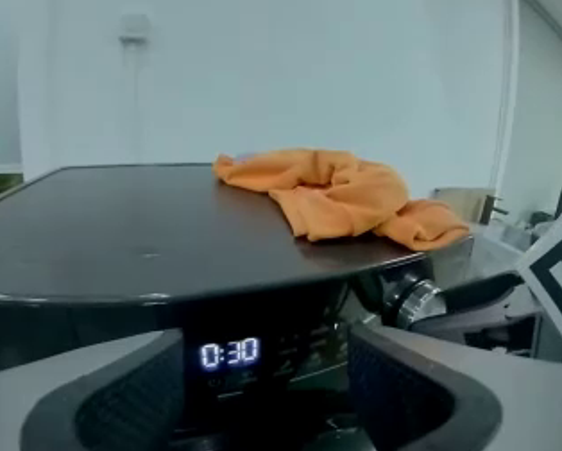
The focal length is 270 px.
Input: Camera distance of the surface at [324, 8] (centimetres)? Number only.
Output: 80.8
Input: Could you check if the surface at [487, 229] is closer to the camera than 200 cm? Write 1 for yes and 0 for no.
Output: 1
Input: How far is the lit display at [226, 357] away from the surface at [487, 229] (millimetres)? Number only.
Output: 1772
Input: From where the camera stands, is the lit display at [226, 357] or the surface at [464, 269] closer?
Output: lit display at [226, 357]
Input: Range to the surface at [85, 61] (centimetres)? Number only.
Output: 62.8
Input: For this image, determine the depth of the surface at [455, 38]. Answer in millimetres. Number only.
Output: 1044
